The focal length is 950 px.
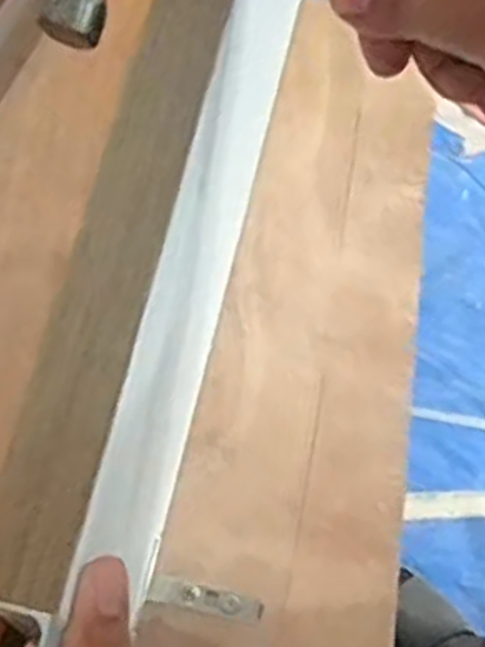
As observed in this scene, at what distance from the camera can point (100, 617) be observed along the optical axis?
0.28 metres

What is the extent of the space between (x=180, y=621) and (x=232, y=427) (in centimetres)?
13.0

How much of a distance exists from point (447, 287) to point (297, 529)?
101.6 centimetres

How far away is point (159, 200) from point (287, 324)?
1.151 feet

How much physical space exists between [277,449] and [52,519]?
0.36 m

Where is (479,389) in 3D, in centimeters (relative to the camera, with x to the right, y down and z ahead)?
(35.2, 10.2, 147.3)

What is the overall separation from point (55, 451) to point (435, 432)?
1.19 metres

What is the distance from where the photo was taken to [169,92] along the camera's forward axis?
1.121ft

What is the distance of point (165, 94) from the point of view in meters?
0.34

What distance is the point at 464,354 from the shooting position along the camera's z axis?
1.50 meters

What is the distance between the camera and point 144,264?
308 millimetres

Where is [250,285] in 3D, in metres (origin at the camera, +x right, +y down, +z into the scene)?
(0.005, -0.025, 0.673)

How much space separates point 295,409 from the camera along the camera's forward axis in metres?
0.63

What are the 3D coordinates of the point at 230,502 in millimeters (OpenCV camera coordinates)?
(-7, 114, 598)

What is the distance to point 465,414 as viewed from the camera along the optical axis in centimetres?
145.1

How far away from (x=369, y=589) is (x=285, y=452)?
0.10 metres

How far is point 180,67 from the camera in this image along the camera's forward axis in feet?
1.14

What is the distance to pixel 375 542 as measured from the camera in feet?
1.96
